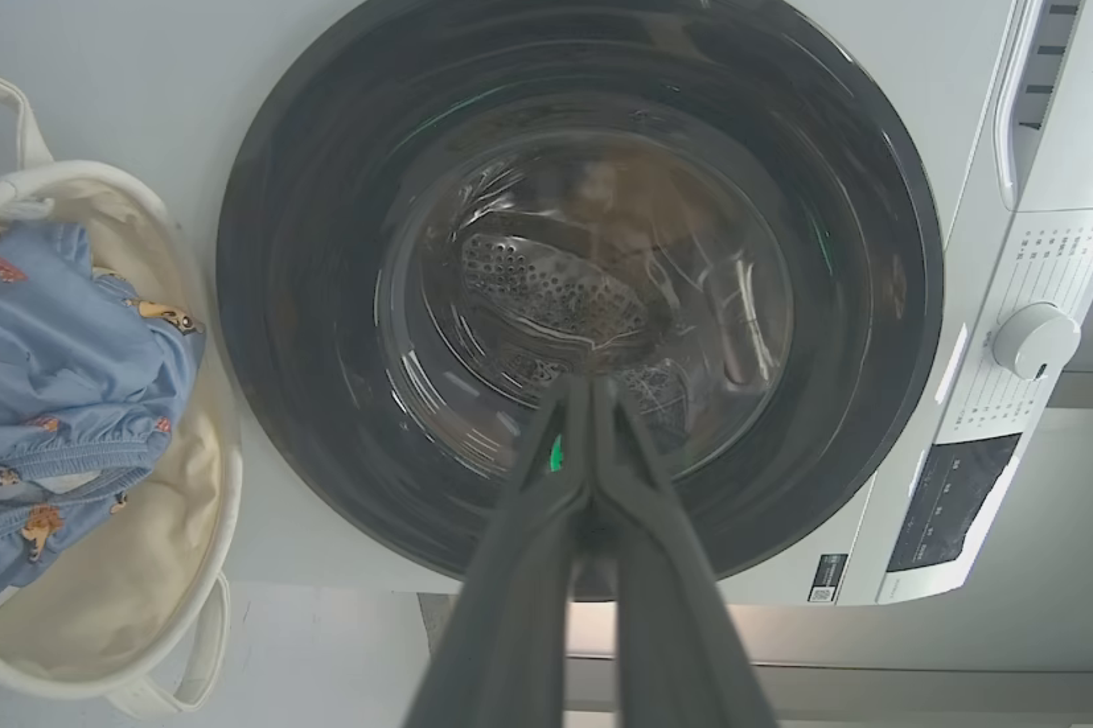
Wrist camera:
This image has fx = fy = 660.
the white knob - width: 5 centimetres
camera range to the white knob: 46 centimetres
